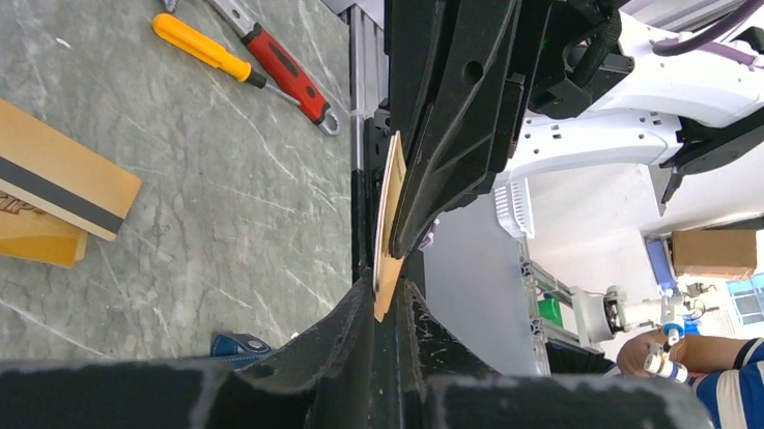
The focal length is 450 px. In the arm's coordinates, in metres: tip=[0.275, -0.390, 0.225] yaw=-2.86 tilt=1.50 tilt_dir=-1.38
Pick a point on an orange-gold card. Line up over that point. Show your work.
Orange-gold card: at (11, 229)
Where the gripper would land: (111, 382)
Error right in the picture ~ -0.076 m
Error up in the picture ~ 0.061 m
Picture right, in the arm's axes = (cos(yaw), sin(yaw)) = (cos(-2.86), sin(-2.86)) = (-0.961, -0.278)
Picture up, in the arm's axes = (-sin(yaw), cos(yaw)) = (0.278, -0.961)
Move = error right * picture right + error up * picture up = -0.076 * (-0.961, -0.278) + 0.061 * (0.278, -0.961) = (0.090, -0.037) m
New position = tip + move = (0.275, -0.390) + (0.090, -0.037) = (0.365, -0.427) m
Distance to move = sqrt(0.090**2 + (-0.037)**2) = 0.097 m
Lined up before the move (within 0.02 m)? 0.097 >= 0.02, so no
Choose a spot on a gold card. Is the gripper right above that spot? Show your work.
Gold card: at (387, 264)
Where the gripper would land: (111, 382)
Error right in the picture ~ 0.022 m
Error up in the picture ~ 0.026 m
Picture right, in the arm's axes = (cos(yaw), sin(yaw)) = (cos(-2.86), sin(-2.86)) = (-0.961, -0.278)
Picture up, in the arm's axes = (-sin(yaw), cos(yaw)) = (0.278, -0.961)
Move = error right * picture right + error up * picture up = 0.022 * (-0.961, -0.278) + 0.026 * (0.278, -0.961) = (-0.014, -0.031) m
New position = tip + move = (0.275, -0.390) + (-0.014, -0.031) = (0.261, -0.421) m
Distance to move = sqrt((-0.014)**2 + (-0.031)**2) = 0.034 m
Lined up (within 0.02 m)? 0.034 >= 0.02, so no
